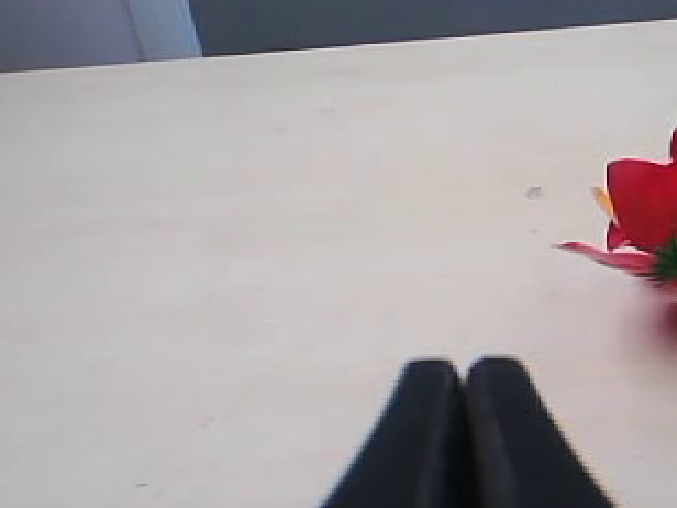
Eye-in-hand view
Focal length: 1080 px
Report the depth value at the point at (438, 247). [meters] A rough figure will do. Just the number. 0.51
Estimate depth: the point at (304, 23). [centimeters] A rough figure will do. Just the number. 109
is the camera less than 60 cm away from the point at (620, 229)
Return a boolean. True
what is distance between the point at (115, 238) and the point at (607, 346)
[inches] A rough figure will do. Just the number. 10
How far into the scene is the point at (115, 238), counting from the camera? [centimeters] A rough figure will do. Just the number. 57
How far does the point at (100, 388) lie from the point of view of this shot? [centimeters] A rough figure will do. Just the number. 47
